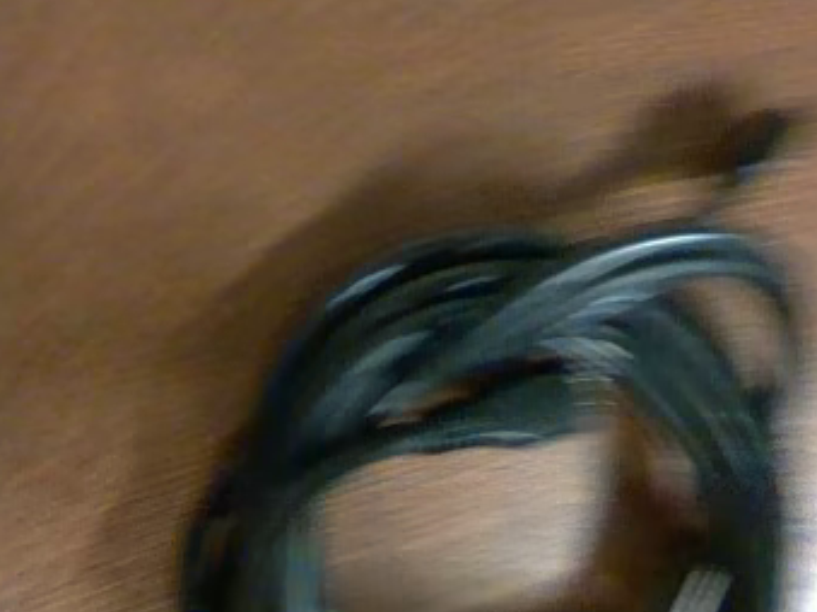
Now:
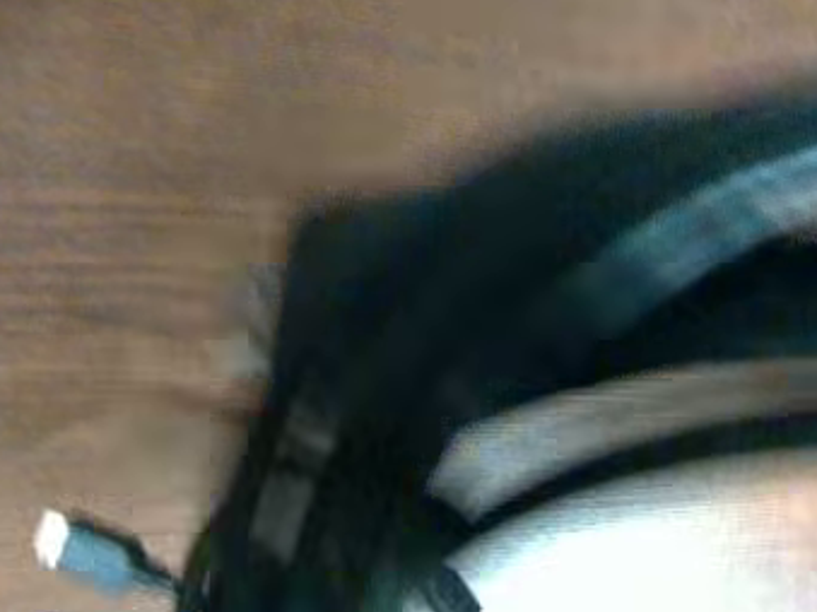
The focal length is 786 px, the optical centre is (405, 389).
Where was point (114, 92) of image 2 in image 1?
[370, 483]
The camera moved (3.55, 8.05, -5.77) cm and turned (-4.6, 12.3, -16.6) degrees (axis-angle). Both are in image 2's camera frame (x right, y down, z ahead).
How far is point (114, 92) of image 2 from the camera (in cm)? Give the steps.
Match in image 1: (370, 483)
Lens distortion: small
Without the rotation = (370, 483) rotated by (4.6, -12.3, 16.6) degrees = (182, 383)
Disparity in y = 383 - 92 = 291 px
Pixels from centre = 383 - 389 = -6 px
Depth = (focal length × move down - pixels from centre × move ahead) / disparity = (786 × 8.05 - (-6) × (-5.77)) / 291 = (6327.3 - 34.62) / 291 = 6292.68 / 291 = 21.6 cm
